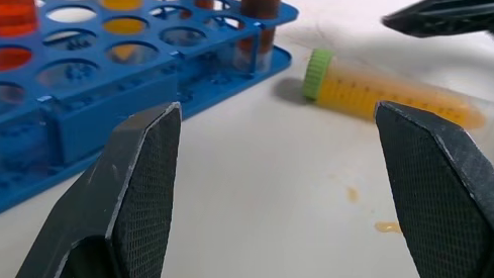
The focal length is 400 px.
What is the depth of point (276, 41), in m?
0.349
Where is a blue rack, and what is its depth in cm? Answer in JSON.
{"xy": [9, 163], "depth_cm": 18.9}
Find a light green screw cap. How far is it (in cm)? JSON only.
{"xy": [320, 57], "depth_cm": 26.8}
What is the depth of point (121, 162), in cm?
7.0
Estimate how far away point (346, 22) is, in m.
0.404
